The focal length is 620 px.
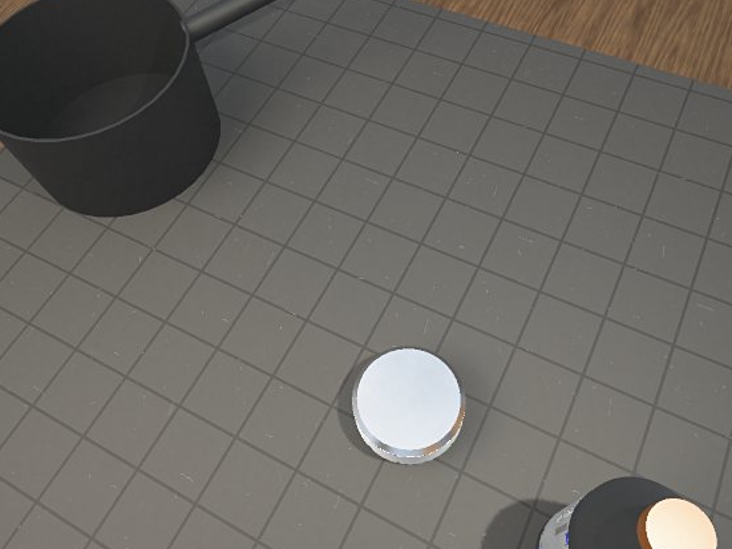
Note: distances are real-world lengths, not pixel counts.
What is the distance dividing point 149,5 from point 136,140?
0.168m

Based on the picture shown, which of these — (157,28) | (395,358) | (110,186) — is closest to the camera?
(395,358)

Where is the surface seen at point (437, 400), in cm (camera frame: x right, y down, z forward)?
(5.3, 9.3, 45.9)

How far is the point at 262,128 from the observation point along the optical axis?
0.644m

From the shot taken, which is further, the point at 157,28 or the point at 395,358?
the point at 157,28

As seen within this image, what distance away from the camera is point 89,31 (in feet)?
2.074

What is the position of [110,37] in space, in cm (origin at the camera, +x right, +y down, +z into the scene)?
(-26.8, -24.9, 64.5)

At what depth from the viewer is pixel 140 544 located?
0.457m

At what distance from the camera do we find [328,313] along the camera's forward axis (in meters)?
0.537

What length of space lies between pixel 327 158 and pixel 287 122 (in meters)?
0.066

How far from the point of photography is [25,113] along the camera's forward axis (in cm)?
62.2

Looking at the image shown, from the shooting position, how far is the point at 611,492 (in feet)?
1.087

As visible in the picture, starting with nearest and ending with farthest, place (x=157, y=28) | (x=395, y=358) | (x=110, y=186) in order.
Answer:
(x=395, y=358)
(x=110, y=186)
(x=157, y=28)

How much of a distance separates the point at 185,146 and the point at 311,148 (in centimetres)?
12.5

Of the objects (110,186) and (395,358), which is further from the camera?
(110,186)

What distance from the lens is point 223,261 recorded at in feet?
1.867

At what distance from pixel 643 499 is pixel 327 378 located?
0.261 m

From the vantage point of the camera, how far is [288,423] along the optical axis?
0.493 meters

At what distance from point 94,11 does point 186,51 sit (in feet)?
0.507

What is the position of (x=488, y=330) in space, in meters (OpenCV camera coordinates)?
(0.103, 0.047, 0.520)

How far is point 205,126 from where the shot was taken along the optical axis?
59.7 cm

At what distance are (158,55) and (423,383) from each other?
459 millimetres
